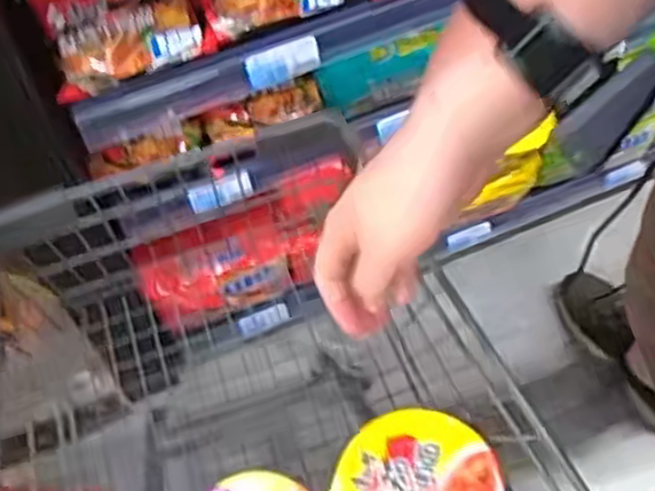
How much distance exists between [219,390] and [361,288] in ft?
3.730

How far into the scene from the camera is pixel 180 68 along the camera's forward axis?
804 millimetres

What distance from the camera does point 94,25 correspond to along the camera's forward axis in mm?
762

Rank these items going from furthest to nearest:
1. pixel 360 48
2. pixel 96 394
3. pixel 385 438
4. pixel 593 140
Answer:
pixel 96 394
pixel 360 48
pixel 385 438
pixel 593 140

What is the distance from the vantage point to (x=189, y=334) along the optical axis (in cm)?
124.8

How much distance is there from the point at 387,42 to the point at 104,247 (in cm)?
37.7

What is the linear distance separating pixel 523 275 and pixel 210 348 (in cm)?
55.6

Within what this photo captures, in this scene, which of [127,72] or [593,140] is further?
[127,72]

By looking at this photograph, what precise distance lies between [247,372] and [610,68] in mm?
1262

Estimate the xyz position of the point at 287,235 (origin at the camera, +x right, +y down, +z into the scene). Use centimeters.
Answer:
(-5.6, -1.6, 114.7)

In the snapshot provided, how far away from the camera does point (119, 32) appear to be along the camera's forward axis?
0.771 metres

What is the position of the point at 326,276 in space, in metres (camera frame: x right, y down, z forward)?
(0.000, 0.019, 0.519)

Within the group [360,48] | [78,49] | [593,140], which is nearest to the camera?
[593,140]

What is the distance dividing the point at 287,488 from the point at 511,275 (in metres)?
0.773

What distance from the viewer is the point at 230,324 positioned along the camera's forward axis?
50.18 inches

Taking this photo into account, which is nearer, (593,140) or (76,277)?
(593,140)

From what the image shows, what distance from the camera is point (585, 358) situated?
4.421 feet

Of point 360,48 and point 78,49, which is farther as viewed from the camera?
point 360,48

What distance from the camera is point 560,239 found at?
1433mm

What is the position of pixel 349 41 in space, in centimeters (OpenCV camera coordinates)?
(2.4, -22.2, 86.2)

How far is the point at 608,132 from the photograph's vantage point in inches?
16.59

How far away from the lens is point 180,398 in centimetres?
154.3

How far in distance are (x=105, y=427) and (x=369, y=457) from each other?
732 millimetres
